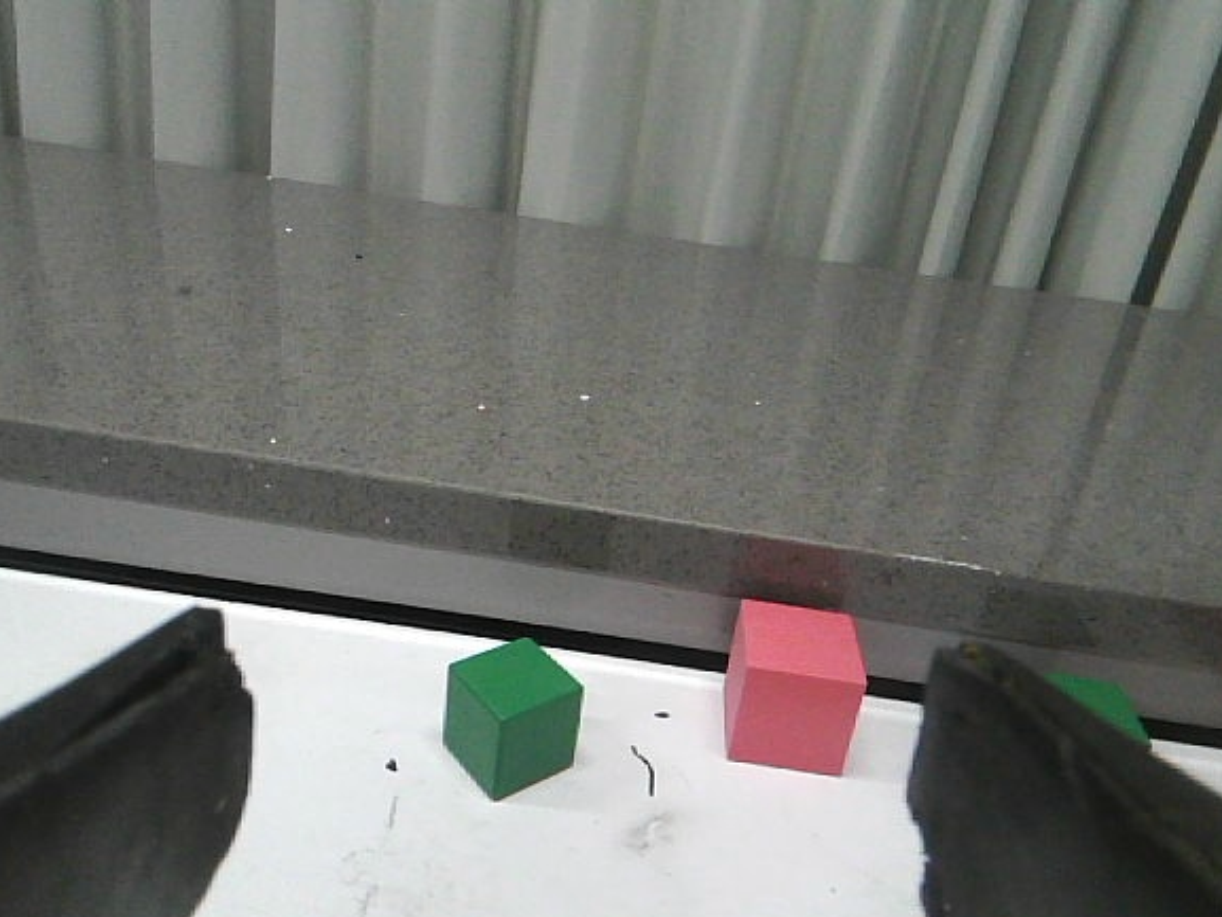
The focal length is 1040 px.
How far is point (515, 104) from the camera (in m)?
1.138
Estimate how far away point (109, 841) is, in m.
0.078
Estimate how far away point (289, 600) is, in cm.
60.9
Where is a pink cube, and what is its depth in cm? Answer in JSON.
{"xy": [795, 676], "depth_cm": 50.8}
